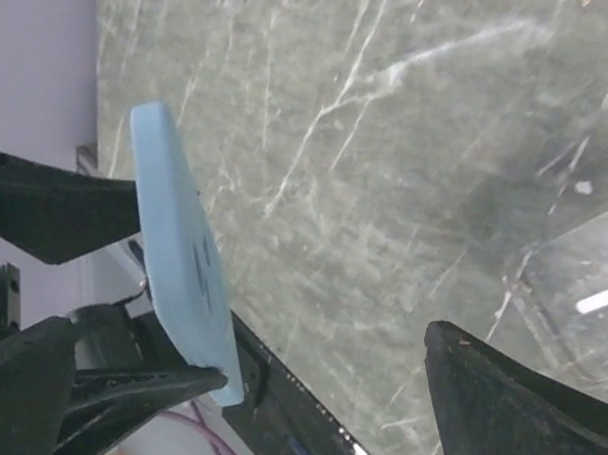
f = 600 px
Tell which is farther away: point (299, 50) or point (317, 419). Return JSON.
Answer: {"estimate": "point (317, 419)"}
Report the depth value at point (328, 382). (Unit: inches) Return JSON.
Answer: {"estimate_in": 18.1}
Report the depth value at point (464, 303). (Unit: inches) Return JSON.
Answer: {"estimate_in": 13.6}
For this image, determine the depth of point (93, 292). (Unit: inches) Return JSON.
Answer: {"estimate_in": 31.7}
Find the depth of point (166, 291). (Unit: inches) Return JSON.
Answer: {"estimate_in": 6.4}
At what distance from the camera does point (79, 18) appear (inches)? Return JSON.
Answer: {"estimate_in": 25.3}
